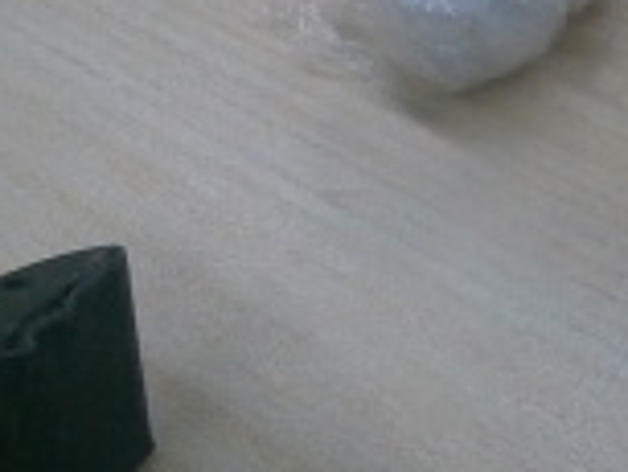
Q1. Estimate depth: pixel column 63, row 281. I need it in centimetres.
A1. Its depth is about 7.9 centimetres.

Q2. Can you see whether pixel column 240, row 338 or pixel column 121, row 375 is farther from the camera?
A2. Farther: pixel column 240, row 338

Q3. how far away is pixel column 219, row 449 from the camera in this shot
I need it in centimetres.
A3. The camera is 10.5 centimetres from pixel column 219, row 449.

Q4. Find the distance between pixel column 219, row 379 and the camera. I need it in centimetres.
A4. 10.8 centimetres.

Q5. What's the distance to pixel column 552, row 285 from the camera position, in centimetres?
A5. Around 10.6 centimetres.

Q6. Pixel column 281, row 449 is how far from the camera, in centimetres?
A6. Looks like 10.3 centimetres.

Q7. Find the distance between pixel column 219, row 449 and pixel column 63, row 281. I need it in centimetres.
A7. Somewhere around 3.4 centimetres.

